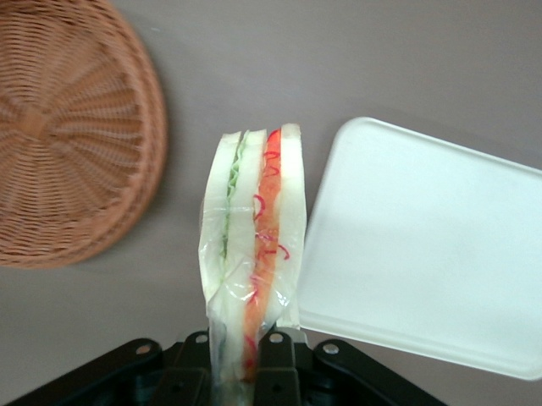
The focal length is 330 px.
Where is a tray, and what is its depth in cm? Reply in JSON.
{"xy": [423, 245], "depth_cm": 40.8}
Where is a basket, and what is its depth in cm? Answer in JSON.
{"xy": [69, 136], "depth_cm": 35.2}
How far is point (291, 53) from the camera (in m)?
0.360
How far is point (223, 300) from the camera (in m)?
0.128
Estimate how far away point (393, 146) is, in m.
0.383
